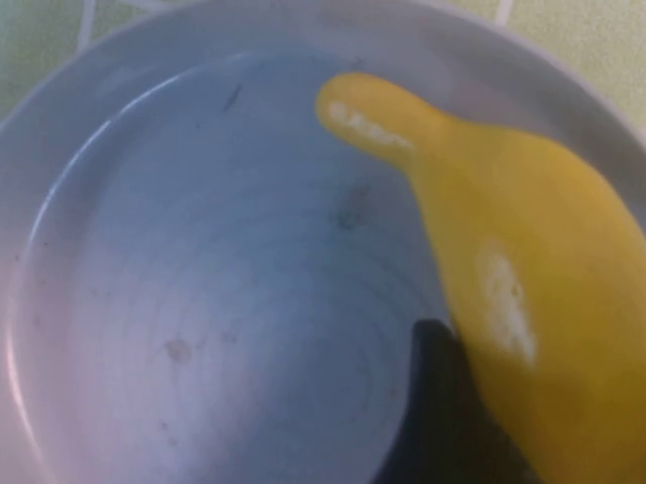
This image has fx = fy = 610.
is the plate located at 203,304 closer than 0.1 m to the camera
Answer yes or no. no
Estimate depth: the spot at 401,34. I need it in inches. 5.7 in
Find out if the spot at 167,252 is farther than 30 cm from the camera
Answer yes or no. no
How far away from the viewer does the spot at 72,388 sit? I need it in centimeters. 17.3 cm
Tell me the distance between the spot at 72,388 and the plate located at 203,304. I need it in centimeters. 4.4 cm
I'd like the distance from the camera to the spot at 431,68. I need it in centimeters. 14.8 cm
